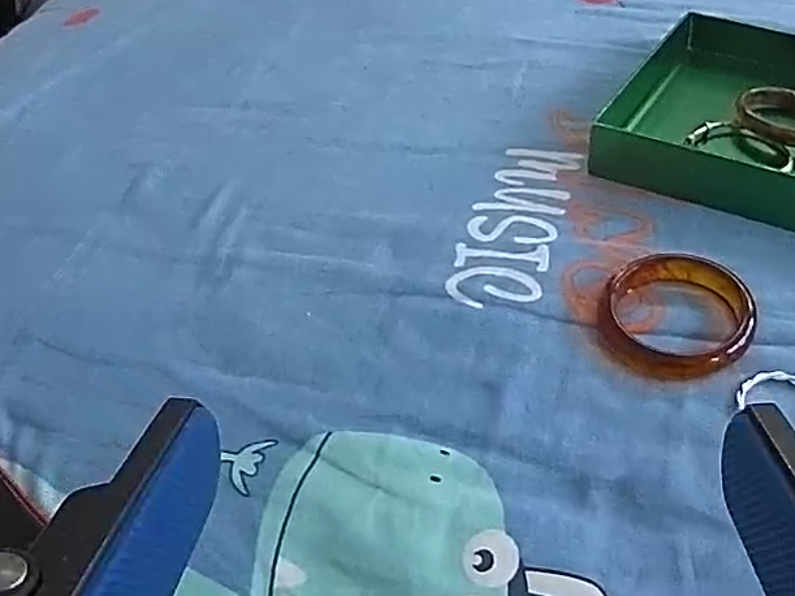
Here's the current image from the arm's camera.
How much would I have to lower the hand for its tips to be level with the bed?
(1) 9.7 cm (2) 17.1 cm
(2)

